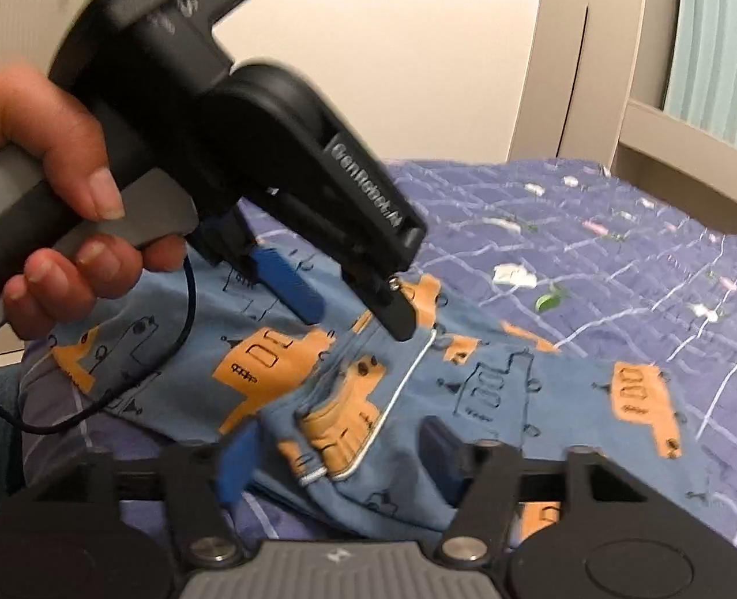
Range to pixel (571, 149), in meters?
1.750 meters or so.
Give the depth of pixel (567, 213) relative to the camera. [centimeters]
62.9 centimeters from the camera.
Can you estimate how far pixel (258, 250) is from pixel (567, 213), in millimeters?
572 millimeters or so.
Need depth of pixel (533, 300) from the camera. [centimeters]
Depth: 34.3 centimeters.
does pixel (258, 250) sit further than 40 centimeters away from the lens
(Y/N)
N.
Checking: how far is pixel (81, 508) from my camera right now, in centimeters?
That's 5.4 centimeters.
